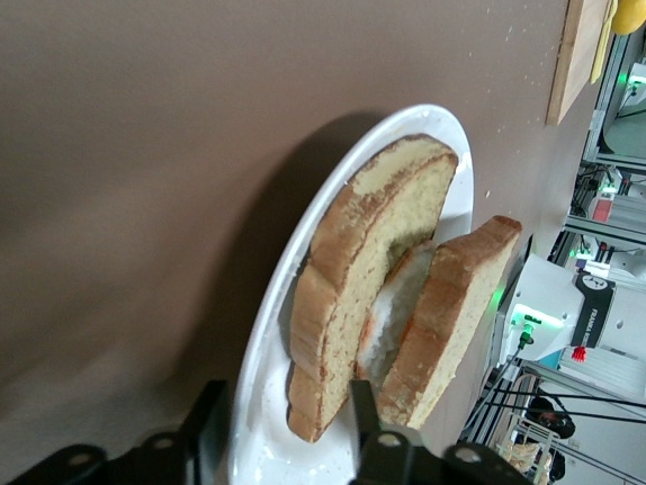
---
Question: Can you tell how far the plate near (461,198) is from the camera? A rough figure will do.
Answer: About 27 cm

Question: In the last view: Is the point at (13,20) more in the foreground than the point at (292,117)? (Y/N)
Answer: Y

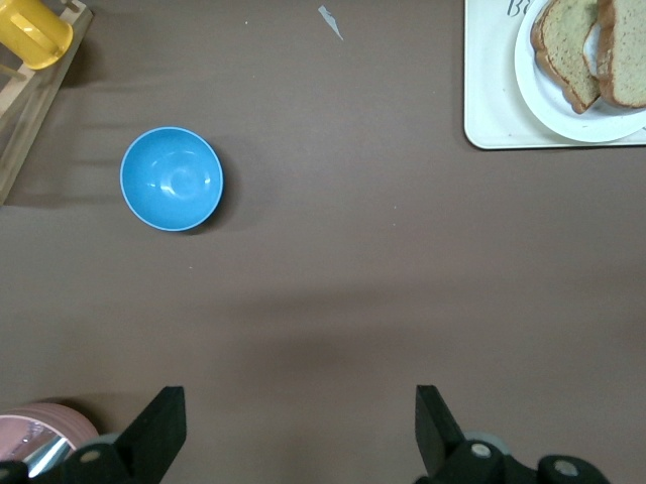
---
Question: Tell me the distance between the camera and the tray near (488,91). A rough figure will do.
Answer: About 54 cm

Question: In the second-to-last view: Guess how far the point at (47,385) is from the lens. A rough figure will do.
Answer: About 12 cm

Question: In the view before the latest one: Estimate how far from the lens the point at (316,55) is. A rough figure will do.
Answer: About 17 cm

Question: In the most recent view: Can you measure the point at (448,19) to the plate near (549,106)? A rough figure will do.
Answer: About 19 cm

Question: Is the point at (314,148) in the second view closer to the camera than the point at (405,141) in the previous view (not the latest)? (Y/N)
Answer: N

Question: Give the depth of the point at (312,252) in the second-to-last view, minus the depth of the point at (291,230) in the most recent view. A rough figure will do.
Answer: -41 cm

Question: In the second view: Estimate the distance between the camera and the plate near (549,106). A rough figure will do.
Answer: About 54 cm

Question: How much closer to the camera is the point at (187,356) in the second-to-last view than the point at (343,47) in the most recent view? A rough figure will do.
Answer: 38 cm

